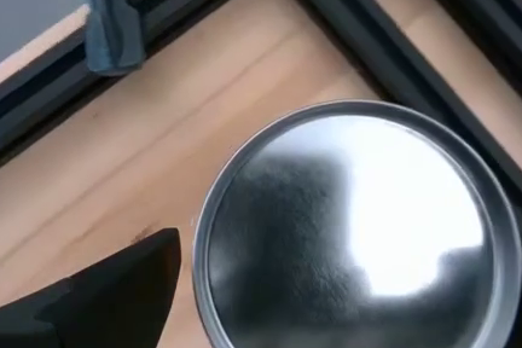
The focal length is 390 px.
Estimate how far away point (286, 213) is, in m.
0.086
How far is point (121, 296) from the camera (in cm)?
7.5
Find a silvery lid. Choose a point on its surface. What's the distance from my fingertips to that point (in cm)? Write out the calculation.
Where the fingertips would meet: pixel (326, 242), depth ≈ 10.9 cm
Silvery lid: pixel (357, 239), depth ≈ 8.5 cm
Ahead = object depth - fingertip depth = 8.5 - 10.9 = -2.4 cm
Right of the fingertips ≈ 0.4 cm
Down from the fingertips ≈ -0.5 cm
Straight-line distance = √(ahead² + right² + down²) = √((-2.4)² + 0.4² + (-0.5)²) = 2.5 cm
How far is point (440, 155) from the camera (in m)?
0.088
